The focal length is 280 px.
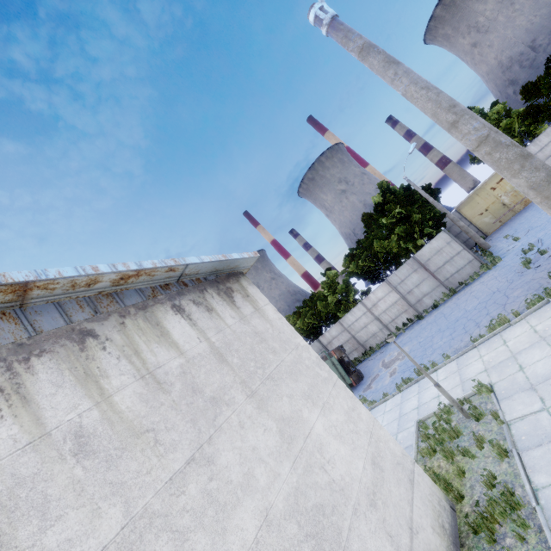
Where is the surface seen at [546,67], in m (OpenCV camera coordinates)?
(22.65, -17.39, 23.05)

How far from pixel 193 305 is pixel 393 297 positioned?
780 inches

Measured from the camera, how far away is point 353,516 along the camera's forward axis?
4.85 meters

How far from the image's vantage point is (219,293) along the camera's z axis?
272 inches

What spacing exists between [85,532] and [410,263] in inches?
892

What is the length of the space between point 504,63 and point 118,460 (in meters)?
110

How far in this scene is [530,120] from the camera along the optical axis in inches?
993

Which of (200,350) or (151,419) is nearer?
(151,419)

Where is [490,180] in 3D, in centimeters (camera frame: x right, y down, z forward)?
(1925, -852, 2469)

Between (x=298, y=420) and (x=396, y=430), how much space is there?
25.8 feet

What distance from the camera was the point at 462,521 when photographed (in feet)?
20.4

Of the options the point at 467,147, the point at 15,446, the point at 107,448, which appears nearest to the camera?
the point at 15,446

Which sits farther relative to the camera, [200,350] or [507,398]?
[507,398]

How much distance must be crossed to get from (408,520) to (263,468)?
11.5 feet

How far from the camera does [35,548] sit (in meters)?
2.64

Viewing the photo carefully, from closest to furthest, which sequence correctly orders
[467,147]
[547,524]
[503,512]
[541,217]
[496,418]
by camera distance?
[467,147] → [547,524] → [503,512] → [496,418] → [541,217]

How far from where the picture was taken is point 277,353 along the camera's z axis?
6.64 m

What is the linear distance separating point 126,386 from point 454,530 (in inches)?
298

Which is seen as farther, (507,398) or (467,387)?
(467,387)

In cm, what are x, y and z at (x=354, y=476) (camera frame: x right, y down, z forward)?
(156, 399, 547)

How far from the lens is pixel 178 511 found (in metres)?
3.46

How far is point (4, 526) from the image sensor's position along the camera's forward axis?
103 inches

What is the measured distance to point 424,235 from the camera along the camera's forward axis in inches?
886
